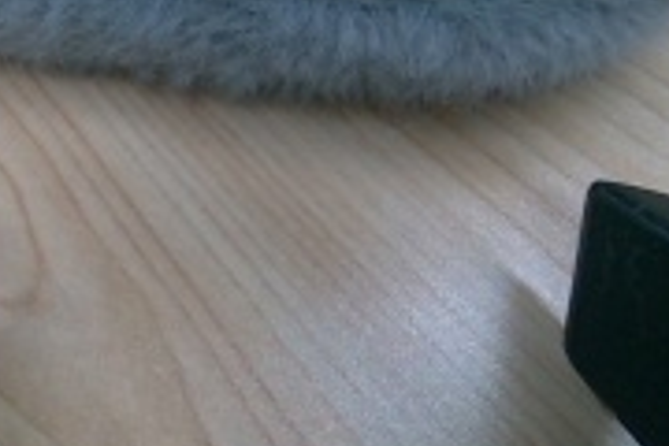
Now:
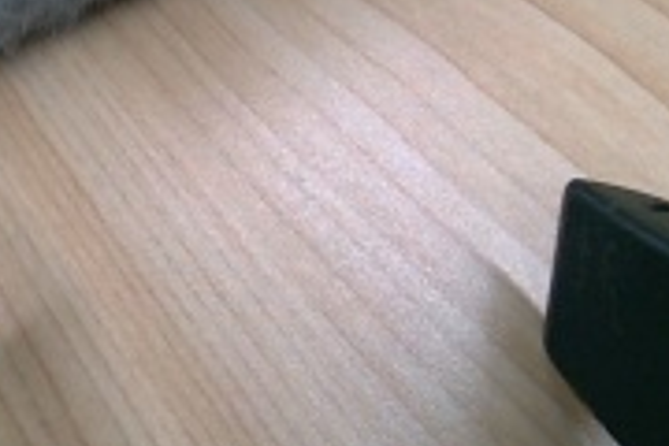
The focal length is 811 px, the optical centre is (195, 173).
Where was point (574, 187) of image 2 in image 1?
on the gripper
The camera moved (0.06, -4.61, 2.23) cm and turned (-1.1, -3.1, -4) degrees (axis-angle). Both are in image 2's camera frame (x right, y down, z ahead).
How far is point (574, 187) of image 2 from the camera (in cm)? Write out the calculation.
Same point in image 1: it moves with the camera, so can't triangulate
Depth by eye ≈ 8.7 cm
